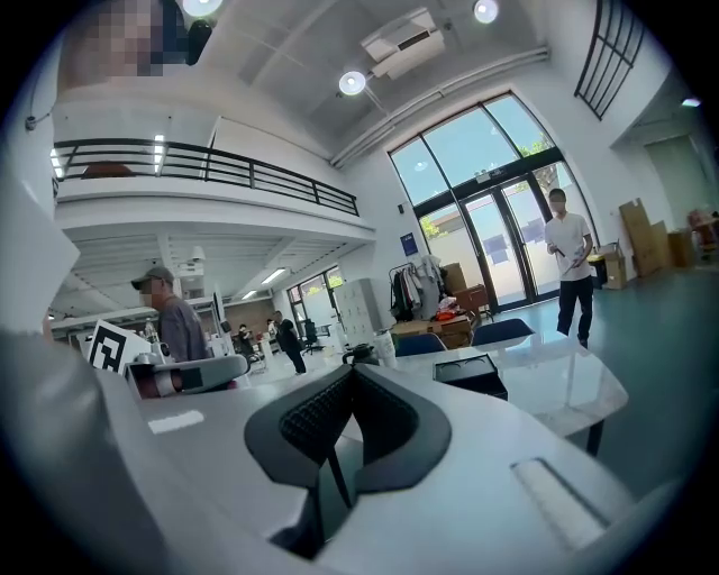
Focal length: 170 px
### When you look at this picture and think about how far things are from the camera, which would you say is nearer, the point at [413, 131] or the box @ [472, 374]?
box @ [472, 374]

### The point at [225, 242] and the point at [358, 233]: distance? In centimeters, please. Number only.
244.8

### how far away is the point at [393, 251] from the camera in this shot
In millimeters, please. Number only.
3612

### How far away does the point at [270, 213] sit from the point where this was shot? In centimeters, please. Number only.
199.9

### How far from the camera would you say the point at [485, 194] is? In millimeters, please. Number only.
2598

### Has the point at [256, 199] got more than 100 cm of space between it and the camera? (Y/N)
Y

